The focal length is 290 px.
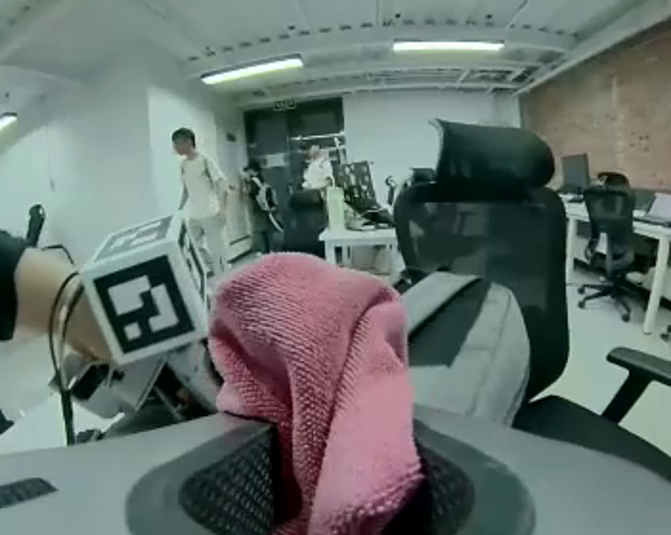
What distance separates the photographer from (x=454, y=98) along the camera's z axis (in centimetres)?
432.1

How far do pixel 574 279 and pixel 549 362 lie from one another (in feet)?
9.003

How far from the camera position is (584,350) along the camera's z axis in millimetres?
1585

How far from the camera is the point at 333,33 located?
2.821 metres

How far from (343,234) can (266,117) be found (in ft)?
14.054

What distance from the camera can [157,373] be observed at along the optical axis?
16.9 cm

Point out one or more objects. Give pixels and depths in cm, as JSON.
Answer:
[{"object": "cloth", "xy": [310, 388], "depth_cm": 8.1}]

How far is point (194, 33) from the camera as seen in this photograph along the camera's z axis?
2458 mm

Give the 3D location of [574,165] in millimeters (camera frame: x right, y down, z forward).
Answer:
(2678, -1124, 2596)

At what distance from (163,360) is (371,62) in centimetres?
453.7

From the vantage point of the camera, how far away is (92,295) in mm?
144

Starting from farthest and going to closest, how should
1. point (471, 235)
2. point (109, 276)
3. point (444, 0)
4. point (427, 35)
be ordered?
point (427, 35) → point (444, 0) → point (471, 235) → point (109, 276)

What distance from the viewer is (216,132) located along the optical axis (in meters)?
4.035

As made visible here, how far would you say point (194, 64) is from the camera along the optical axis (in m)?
3.066

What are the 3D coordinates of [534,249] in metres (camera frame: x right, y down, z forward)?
(0.483, -0.042, 0.625)

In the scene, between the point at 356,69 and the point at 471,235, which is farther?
the point at 356,69

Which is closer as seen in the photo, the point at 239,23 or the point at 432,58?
the point at 239,23

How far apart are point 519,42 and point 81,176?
5591mm
